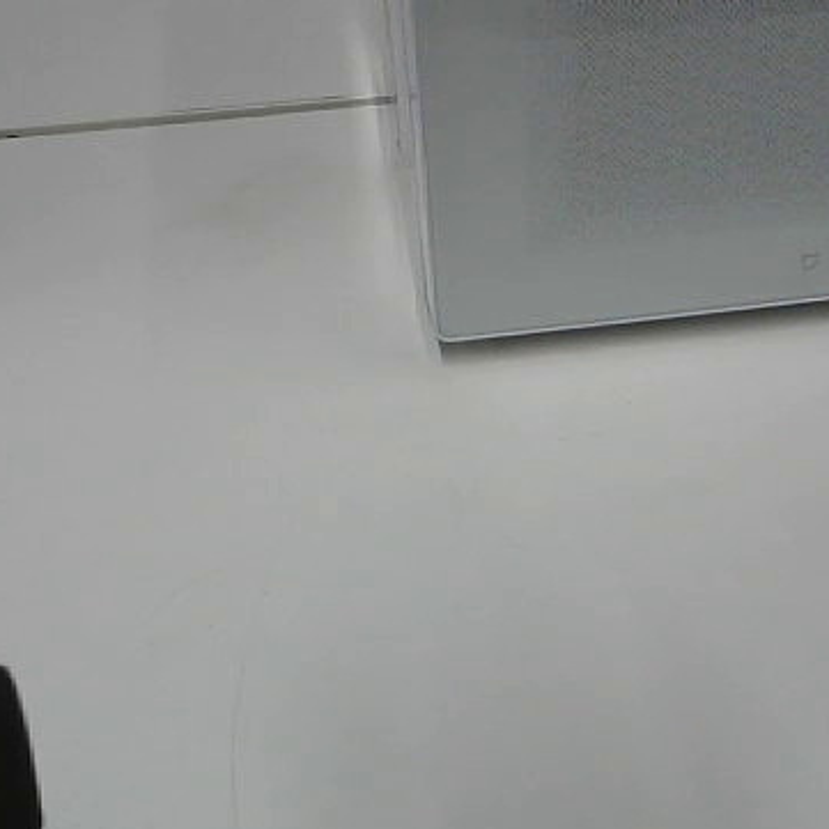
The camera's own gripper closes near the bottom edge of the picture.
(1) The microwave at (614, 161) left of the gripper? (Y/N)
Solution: N
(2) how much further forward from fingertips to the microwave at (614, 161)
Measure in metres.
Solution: Roughly 0.385 metres.
